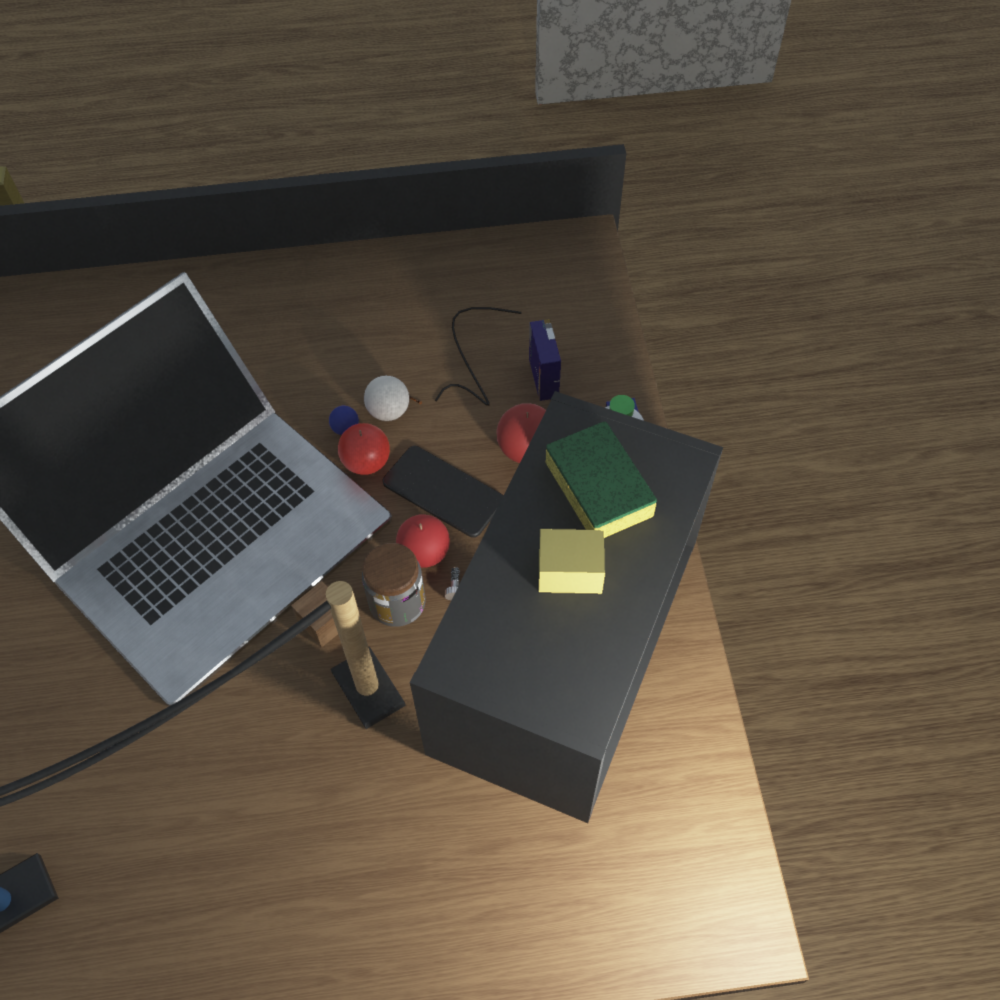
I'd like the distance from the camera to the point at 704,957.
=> 1.14 m
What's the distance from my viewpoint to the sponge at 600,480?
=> 1.15 m
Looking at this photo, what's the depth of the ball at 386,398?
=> 1.45 m
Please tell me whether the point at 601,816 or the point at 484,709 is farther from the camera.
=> the point at 601,816
